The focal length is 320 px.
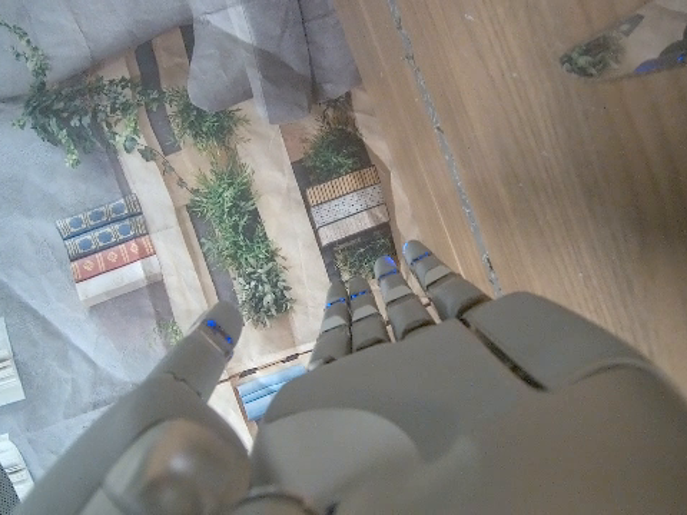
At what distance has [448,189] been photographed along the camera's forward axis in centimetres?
29.7

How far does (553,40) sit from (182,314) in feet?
1.858

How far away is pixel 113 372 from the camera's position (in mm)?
551

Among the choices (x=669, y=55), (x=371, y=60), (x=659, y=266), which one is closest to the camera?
(x=669, y=55)

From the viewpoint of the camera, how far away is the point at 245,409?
54.2cm

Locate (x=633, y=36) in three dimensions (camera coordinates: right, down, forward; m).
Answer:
(0.081, -0.057, 0.086)

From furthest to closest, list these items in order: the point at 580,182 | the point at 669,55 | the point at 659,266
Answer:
the point at 580,182 → the point at 659,266 → the point at 669,55

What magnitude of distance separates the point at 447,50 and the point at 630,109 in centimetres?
13.0

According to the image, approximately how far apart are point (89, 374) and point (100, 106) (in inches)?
15.63

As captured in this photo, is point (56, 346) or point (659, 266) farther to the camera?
point (56, 346)

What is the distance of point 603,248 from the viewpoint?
126mm

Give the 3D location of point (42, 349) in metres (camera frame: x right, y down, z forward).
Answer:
(-0.494, 0.141, 0.554)

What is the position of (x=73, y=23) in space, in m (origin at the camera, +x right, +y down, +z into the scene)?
(-0.440, -0.352, 0.559)

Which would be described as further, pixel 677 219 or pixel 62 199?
pixel 62 199

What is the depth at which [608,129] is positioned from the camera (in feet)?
0.341

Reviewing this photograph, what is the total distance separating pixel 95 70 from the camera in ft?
1.799

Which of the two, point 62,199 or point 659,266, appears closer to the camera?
point 659,266

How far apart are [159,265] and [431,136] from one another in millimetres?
467

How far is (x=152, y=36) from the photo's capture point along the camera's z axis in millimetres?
553

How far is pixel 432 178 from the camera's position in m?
0.336

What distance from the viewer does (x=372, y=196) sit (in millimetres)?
521

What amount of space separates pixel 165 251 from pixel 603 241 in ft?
1.872

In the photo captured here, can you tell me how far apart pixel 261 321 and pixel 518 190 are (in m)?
0.447
